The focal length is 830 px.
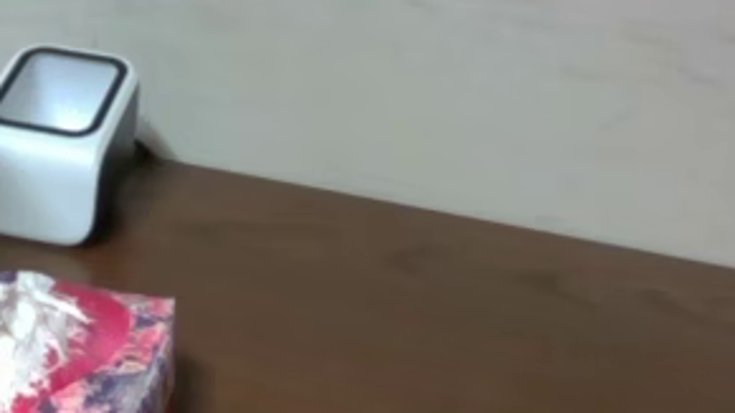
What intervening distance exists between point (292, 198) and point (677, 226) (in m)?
0.266

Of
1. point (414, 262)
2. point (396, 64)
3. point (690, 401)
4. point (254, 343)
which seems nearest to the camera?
point (254, 343)

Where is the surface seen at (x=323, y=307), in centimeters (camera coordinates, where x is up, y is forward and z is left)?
(-5.8, 46.8, 2.6)

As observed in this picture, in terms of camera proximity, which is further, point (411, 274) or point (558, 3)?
point (558, 3)

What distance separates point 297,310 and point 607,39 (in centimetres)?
26.8

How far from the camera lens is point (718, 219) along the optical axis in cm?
60.7

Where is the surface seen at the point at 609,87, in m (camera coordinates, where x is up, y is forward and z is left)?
(0.075, 0.577, -0.152)

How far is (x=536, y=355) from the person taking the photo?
468 mm

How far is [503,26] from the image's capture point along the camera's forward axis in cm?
56.5

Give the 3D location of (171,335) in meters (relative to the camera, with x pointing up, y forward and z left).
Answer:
(-0.053, 0.326, 0.080)

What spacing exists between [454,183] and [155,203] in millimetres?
212

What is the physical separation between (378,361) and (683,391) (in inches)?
6.53

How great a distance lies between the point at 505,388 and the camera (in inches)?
17.04

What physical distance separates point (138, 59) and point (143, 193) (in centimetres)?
10.0

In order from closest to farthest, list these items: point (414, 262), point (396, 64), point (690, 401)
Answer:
point (690, 401), point (414, 262), point (396, 64)

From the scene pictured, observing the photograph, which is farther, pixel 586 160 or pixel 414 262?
pixel 586 160

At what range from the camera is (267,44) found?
0.576 m

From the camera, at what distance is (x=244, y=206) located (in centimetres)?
57.1

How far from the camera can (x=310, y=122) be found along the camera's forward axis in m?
0.597

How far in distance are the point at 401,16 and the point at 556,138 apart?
0.436 feet

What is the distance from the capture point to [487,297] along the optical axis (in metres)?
0.518

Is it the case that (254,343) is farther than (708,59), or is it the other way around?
(708,59)

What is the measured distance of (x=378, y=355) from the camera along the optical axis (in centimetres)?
43.6
